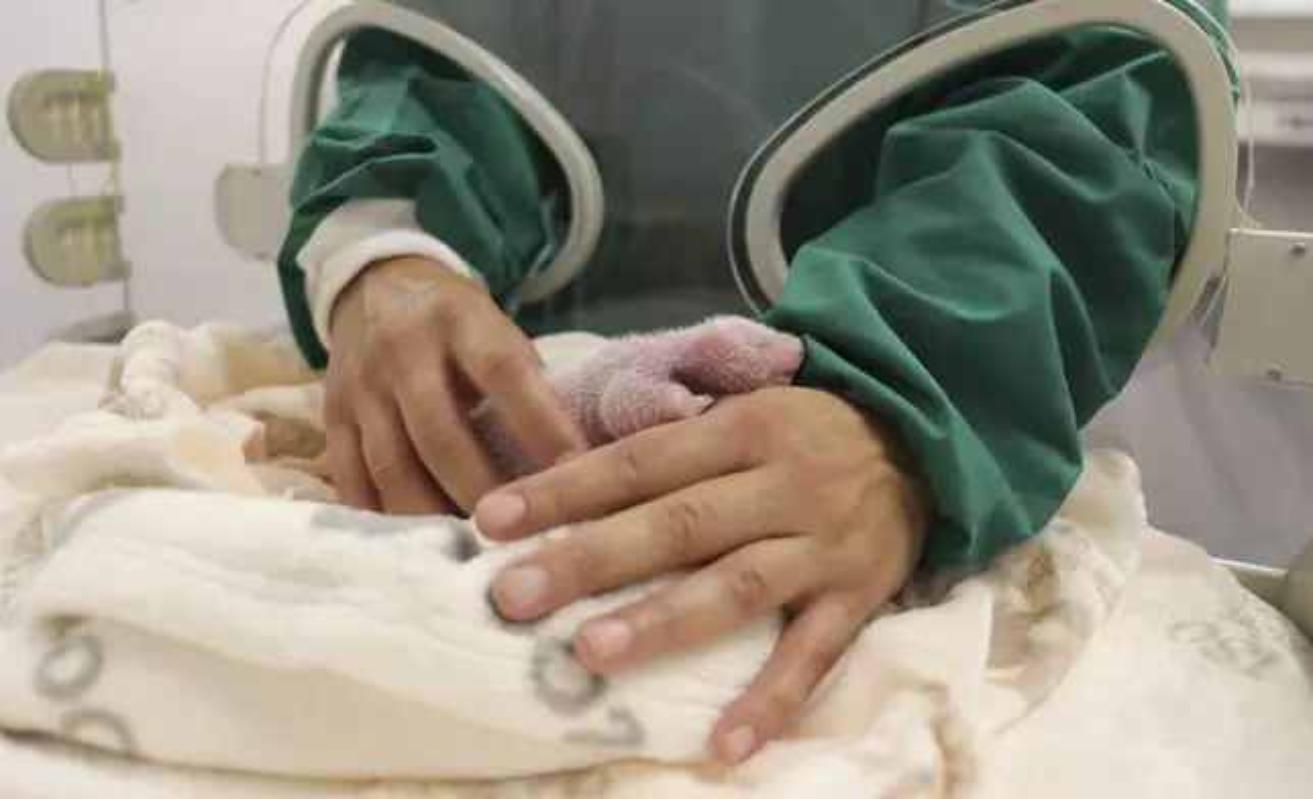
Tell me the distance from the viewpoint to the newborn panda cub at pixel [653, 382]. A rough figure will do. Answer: Approx. 78cm
